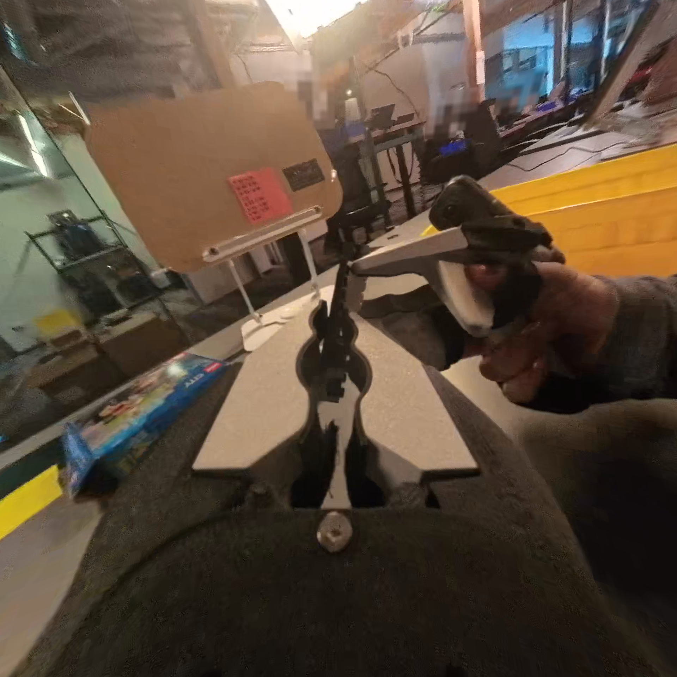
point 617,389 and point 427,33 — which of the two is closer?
point 617,389

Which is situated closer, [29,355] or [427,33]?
[427,33]

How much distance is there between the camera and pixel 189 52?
3308 millimetres

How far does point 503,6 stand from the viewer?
4.313 metres

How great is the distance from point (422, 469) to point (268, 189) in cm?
51.8

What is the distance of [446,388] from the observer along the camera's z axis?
0.283 ft

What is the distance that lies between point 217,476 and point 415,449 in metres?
0.046

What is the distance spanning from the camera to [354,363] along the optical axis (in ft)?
0.346

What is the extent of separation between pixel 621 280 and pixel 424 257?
0.126m

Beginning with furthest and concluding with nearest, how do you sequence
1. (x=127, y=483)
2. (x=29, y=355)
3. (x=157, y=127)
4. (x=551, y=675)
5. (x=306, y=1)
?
(x=29, y=355), (x=306, y=1), (x=157, y=127), (x=127, y=483), (x=551, y=675)

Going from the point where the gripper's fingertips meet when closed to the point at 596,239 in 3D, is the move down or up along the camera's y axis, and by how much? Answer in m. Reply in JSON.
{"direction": "up", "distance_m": 0.088}

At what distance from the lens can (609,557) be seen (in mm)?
141

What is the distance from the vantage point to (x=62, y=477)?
1.110 feet

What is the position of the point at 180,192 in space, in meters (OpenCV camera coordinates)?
(-0.236, -0.219, 0.425)

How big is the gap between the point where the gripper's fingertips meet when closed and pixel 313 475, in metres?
0.150

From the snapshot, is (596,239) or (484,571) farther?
(596,239)

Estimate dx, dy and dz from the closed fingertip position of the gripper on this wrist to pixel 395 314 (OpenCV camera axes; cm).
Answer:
(3.7, -0.1, 3.6)

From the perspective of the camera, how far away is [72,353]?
2382 mm

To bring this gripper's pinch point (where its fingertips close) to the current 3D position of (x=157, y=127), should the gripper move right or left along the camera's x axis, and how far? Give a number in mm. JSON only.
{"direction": "left", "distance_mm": 263}

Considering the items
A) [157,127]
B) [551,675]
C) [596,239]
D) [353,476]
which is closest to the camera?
[551,675]

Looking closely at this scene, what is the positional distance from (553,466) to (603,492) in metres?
0.025

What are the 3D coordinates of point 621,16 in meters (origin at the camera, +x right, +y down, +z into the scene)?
(3.671, -4.183, 3.685)

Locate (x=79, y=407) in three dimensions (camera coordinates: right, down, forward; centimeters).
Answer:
(-212.9, 56.5, 233.8)

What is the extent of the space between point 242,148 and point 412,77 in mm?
5699

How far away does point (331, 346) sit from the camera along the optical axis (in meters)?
0.130

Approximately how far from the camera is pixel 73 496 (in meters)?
0.262

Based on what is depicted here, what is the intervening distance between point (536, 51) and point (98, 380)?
7422mm
